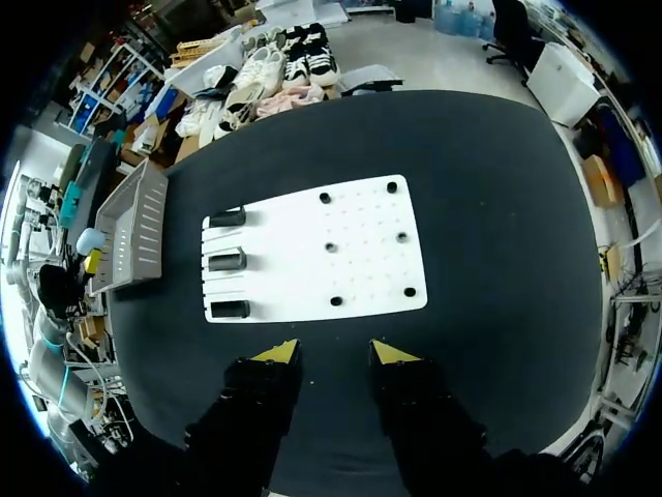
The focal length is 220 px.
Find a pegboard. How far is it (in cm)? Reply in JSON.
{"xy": [332, 251], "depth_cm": 24.6}
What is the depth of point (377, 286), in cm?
23.5
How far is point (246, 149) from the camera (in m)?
0.308
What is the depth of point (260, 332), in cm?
26.5
